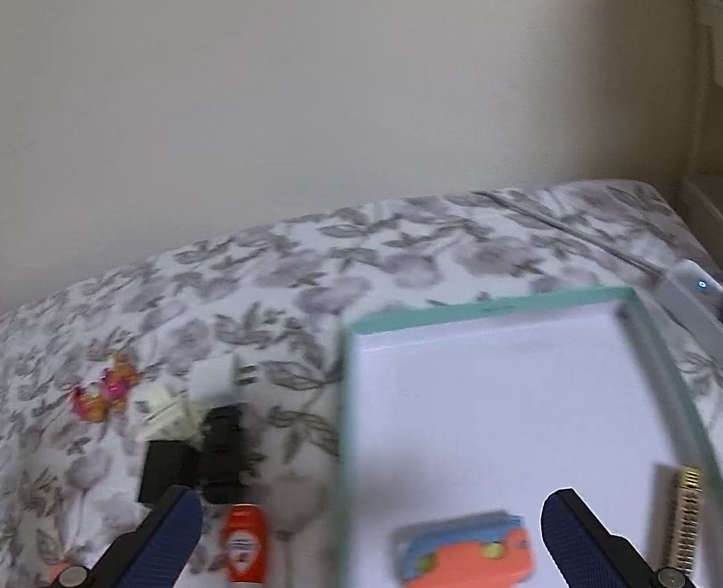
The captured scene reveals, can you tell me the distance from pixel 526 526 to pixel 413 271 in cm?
24.7

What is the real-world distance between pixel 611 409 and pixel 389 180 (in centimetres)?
36.3

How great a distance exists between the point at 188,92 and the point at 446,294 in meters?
0.386

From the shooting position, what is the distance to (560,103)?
0.418 meters

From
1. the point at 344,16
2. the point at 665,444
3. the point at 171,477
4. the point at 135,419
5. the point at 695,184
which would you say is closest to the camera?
the point at 665,444

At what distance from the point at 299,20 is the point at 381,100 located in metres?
0.134

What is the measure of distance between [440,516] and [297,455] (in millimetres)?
109

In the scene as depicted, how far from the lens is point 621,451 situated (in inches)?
8.35

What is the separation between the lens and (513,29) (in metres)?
0.371

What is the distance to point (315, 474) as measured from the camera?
25.5cm

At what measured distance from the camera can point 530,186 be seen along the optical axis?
483mm

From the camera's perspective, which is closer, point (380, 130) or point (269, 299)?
point (269, 299)

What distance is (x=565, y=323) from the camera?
0.975 feet

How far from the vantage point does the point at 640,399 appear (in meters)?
0.235

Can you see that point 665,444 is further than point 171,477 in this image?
No

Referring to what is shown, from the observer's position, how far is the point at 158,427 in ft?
0.920

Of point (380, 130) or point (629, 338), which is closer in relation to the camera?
point (629, 338)

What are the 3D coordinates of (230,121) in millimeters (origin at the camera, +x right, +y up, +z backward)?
(-157, 216, -456)

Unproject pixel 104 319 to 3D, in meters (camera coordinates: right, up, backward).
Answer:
(-0.342, -0.019, -0.473)

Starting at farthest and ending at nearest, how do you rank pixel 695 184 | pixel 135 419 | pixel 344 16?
pixel 695 184
pixel 344 16
pixel 135 419

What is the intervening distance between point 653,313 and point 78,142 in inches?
27.79

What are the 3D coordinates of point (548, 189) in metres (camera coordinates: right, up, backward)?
(0.222, 0.133, -0.451)

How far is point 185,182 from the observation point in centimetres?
50.6
